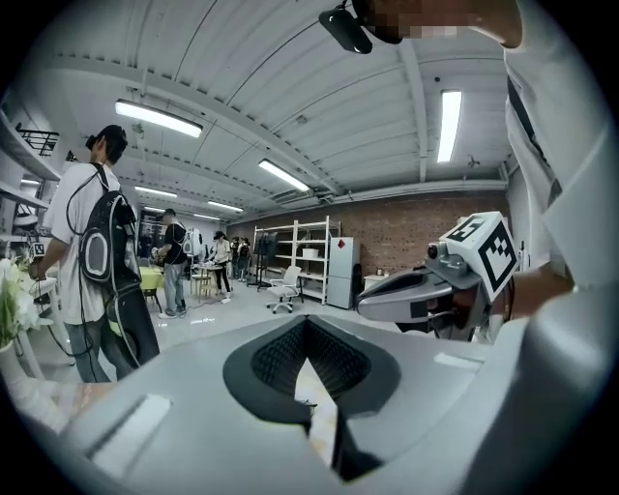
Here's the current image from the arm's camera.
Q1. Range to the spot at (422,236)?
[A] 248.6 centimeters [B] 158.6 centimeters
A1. [A] 248.6 centimeters

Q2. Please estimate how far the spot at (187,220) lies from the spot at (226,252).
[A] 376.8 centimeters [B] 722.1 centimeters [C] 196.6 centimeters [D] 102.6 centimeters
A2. [A] 376.8 centimeters

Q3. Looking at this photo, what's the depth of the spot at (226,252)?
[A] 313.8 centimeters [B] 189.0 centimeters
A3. [A] 313.8 centimeters

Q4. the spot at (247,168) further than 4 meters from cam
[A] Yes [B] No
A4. [B] No

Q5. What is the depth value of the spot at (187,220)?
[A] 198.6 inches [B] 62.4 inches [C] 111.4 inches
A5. [A] 198.6 inches

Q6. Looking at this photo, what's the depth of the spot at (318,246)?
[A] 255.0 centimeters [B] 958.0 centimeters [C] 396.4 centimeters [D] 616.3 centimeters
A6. [C] 396.4 centimeters

